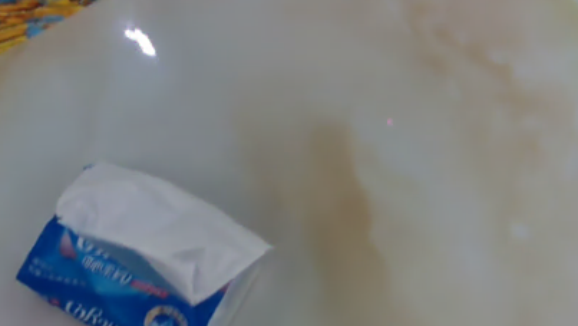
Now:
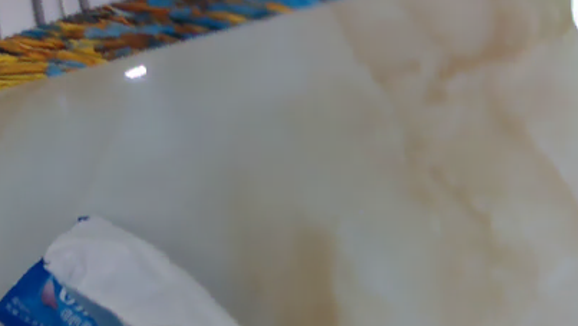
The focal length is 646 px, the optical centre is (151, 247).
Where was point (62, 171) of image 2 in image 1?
[61, 128]
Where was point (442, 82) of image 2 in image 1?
out of view
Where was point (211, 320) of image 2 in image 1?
[235, 237]
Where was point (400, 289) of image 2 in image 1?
[434, 165]
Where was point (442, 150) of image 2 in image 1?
[450, 10]
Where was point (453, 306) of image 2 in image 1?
[495, 170]
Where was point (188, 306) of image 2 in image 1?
[209, 227]
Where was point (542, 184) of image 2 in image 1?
[566, 20]
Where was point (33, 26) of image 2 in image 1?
out of view
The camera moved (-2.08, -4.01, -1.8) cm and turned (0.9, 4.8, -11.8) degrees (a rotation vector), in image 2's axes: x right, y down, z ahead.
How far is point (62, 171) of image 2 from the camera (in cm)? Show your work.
Match in image 1: (61, 128)
Lens distortion: small
Without the rotation = (61, 128) rotated by (-0.9, -4.8, 11.8) degrees = (31, 115)
Disparity in y = 115 - 171 = -56 px
Pixels from centre = 115 - 247 = -132 px
Depth = (focal length * move down - pixels from centre * move ahead) / disparity = (646 * (-4.01) - (-132) * (-1.8)) / (-56) = (-2590.46 - 237.6) / (-56) = -2828.06 / (-56) = 50.5 cm
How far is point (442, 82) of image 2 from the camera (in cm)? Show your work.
Match in image 1: out of view, so can't triangulate
Depth ~ 48.1 cm
